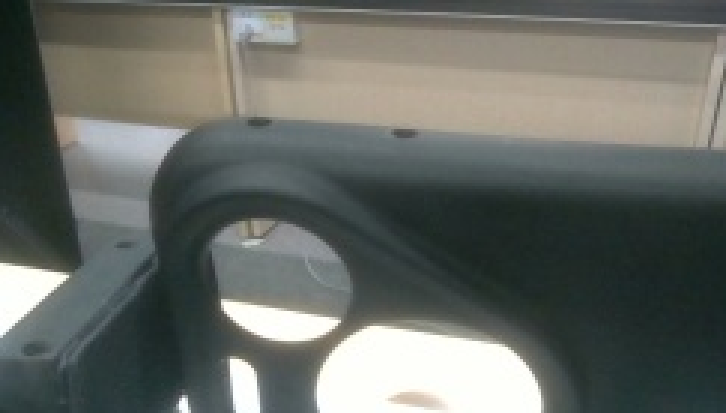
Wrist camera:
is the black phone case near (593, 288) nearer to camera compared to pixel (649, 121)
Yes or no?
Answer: Yes
